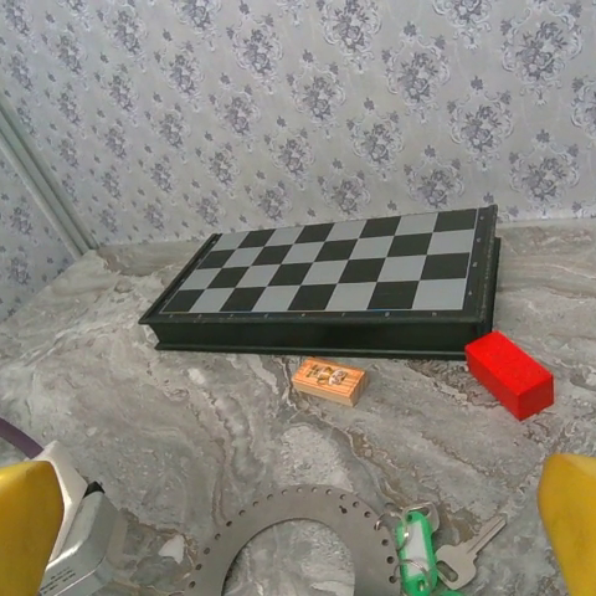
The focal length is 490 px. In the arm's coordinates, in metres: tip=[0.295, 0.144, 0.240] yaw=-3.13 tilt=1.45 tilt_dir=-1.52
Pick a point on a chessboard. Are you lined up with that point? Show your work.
Chessboard: pixel (399, 284)
Spot straight below the gripper: below the image
Offset right in the image ~ 0.044 m
Offset up in the image ~ 0.315 m
Image right, in the arm's axes = (cos(yaw), sin(yaw)) = (cos(-3.13), sin(-3.13)) = (-1.000, -0.012)
Image up, in the arm's axes = (-sin(yaw), cos(yaw)) = (0.012, -1.000)
Move = offset right * image right + offset up * image up = 0.044 * (-1.000, -0.012) + 0.315 * (0.012, -1.000) = (-0.040, -0.316) m
Goal = tip + move = (0.295, 0.144) + (-0.040, -0.316) = (0.255, -0.172) m
Distance to move = sqrt((-0.040)**2 + (-0.316)**2) = 0.319 m
Lined up (within 0.02 m)? 0.319 >= 0.02, so no
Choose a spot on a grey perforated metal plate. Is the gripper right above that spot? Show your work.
Grey perforated metal plate: pixel (330, 505)
Spot straight below the gripper: below the image
Offset right in the image ~ -0.046 m
Offset up in the image ~ 0.144 m
Image right, in the arm's axes = (cos(yaw), sin(yaw)) = (cos(-3.13), sin(-3.13)) = (-1.000, -0.012)
Image up, in the arm's axes = (-sin(yaw), cos(yaw)) = (0.012, -1.000)
Move = offset right * image right + offset up * image up = -0.046 * (-1.000, -0.012) + 0.144 * (0.012, -1.000) = (0.048, -0.143) m
Goal = tip + move = (0.295, 0.144) + (0.048, -0.143) = (0.343, 0.001) m
Distance to move = sqrt(0.048**2 + (-0.143)**2) = 0.151 m
Lined up (within 0.02 m)? 0.151 >= 0.02, so no
